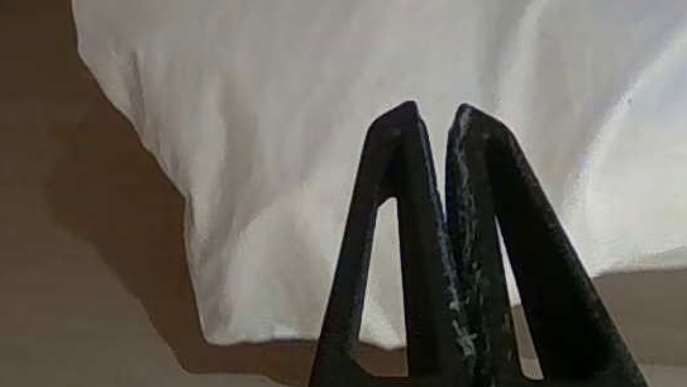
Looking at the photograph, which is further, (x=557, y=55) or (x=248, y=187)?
(x=248, y=187)

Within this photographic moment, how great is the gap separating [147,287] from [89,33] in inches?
19.84

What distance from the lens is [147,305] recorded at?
3.584 ft

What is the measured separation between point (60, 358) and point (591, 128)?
0.751 meters

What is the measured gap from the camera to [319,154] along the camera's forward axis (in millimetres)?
630

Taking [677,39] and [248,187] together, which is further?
[248,187]

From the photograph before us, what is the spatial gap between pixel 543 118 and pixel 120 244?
74.5 centimetres

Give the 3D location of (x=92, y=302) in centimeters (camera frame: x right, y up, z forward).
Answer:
(-32.8, -14.4, 109.6)

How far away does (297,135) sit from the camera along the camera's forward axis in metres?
0.631

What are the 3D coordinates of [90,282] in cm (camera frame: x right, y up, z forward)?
(-33.8, -11.9, 111.9)

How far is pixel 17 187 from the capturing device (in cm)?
124.7

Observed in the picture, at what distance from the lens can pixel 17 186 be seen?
1247 mm

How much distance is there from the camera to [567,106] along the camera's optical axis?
0.577 meters

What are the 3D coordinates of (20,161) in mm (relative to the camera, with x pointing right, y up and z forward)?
(-497, 50, 1285)

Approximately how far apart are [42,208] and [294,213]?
68.5 cm

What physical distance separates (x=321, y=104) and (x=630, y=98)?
22.4cm

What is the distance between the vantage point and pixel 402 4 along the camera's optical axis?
590mm

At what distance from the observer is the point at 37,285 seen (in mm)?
1120

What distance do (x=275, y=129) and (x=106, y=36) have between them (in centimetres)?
17.3

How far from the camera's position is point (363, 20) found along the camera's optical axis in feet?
1.957
